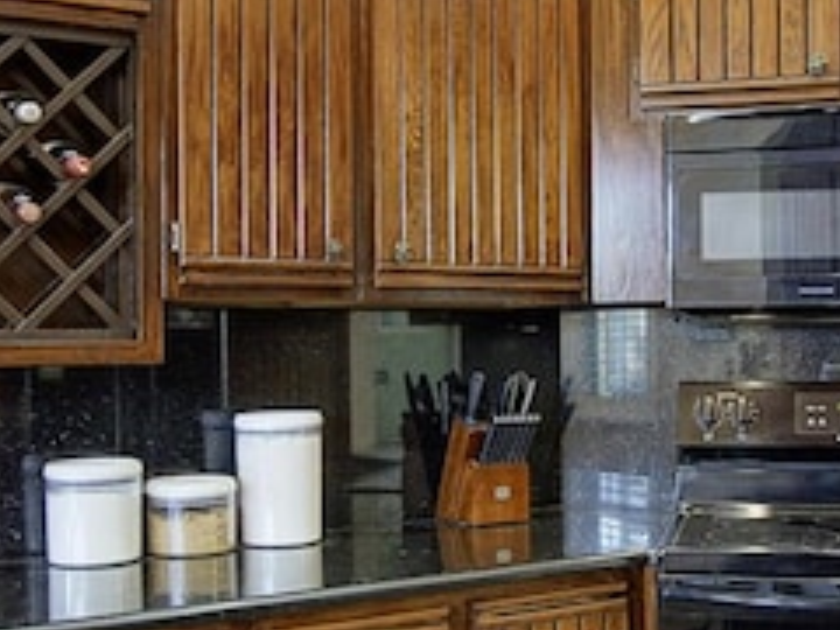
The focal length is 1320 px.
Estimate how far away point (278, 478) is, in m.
2.533
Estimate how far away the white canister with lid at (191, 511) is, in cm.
243.4
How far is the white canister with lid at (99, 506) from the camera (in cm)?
234.0
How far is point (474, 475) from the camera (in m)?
2.861
